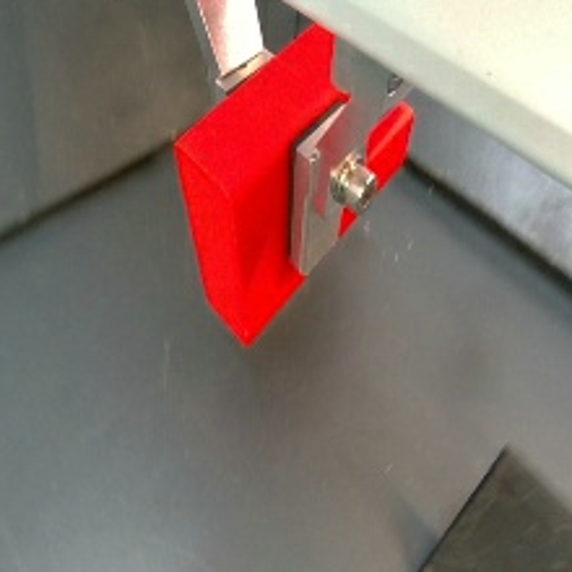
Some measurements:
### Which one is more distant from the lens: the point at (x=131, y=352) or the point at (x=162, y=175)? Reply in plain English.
For the point at (x=131, y=352) versus the point at (x=162, y=175), the deeper object is the point at (x=162, y=175).

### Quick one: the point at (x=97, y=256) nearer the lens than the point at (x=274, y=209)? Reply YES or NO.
NO

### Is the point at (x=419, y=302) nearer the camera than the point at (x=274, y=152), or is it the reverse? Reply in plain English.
Depth-wise, of the point at (x=419, y=302) and the point at (x=274, y=152), the nearer is the point at (x=274, y=152).

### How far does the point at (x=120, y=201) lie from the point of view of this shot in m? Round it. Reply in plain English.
The depth of the point at (x=120, y=201) is 0.22m.

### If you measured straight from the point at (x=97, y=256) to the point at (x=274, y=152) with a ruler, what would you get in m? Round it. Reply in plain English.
As the crow flies, the point at (x=97, y=256) to the point at (x=274, y=152) is 0.12m.

